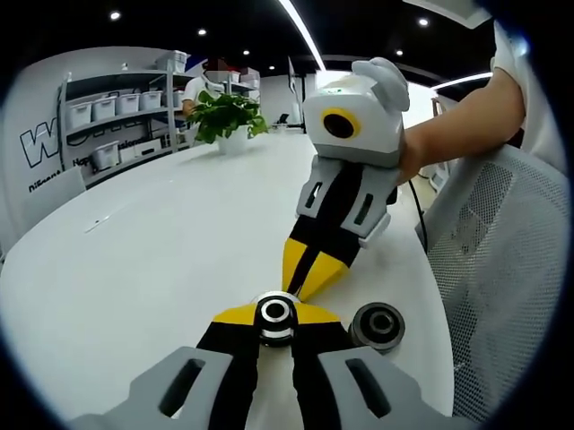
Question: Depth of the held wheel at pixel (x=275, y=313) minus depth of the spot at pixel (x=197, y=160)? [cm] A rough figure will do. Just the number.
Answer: -59

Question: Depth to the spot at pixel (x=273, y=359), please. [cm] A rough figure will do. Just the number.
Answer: 10

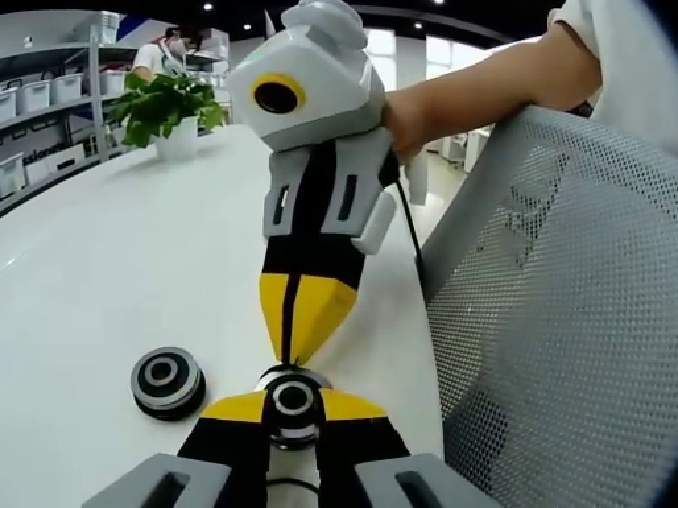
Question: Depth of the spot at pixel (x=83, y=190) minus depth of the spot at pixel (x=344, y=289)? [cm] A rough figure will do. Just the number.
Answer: 38

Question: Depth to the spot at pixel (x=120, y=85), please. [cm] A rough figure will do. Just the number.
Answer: 161

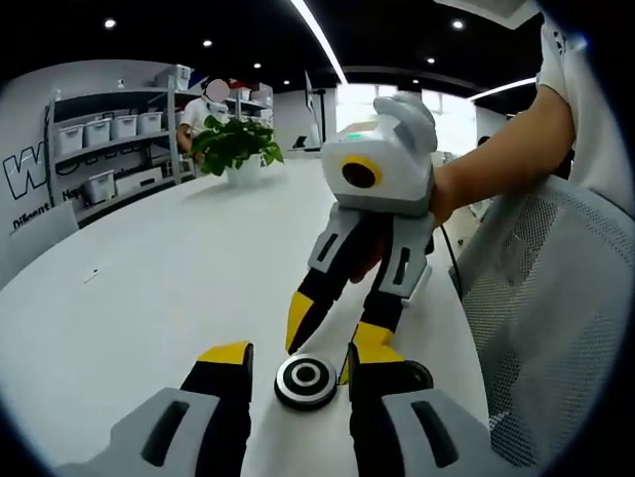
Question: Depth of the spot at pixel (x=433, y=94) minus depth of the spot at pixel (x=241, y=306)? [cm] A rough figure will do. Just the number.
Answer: 369

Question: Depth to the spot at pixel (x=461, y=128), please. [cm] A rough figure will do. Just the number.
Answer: 401

